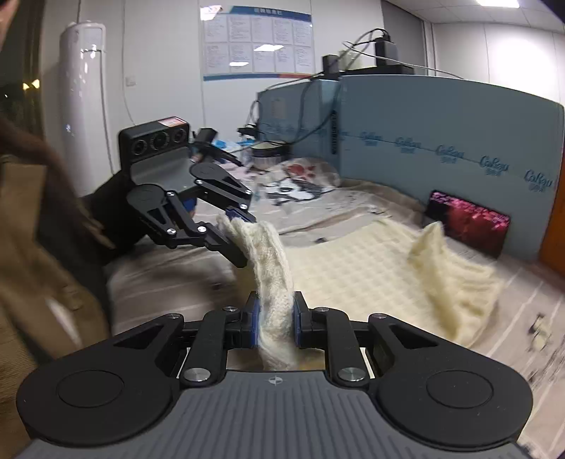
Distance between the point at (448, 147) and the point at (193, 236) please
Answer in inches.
16.9 in
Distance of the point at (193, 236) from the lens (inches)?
9.3 in
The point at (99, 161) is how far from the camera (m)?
1.482 m
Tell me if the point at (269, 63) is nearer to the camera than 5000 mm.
yes
